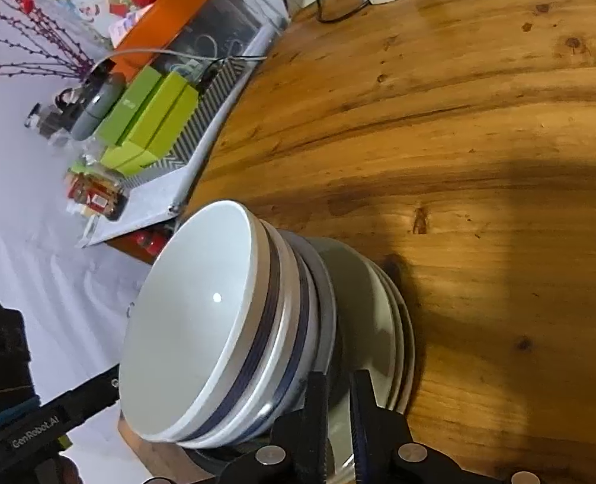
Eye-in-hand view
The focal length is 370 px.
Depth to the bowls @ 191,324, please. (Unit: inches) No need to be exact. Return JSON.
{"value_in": 7}
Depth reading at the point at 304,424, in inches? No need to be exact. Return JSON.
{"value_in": 3}
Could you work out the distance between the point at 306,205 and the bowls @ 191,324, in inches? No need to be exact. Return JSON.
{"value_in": 5}
